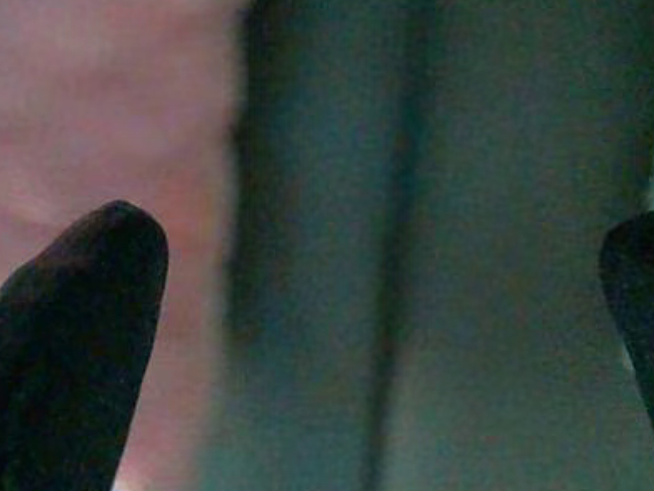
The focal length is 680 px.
Say the depth of point (140, 74). No need to be exact.

165 mm

how far away is point (97, 70) from the camera in this shot
No need to be exact.

161 mm

How far away does point (196, 37) sit from the point where this was shot? No need to be exact.

170 mm

Please tell me the depth of point (19, 334) as seen from the camera. No need to be exact.

66 mm

Between point (19, 334) and point (64, 244), what's the distance? No need to be exact.

21 mm

What's the distance from my viewpoint to point (64, 244)? No need to be exact.

85 mm

Estimate depth: point (186, 92). No need to be exact.

171 mm

the camera and point (197, 207) less than 70 mm apart? Yes or no?

No

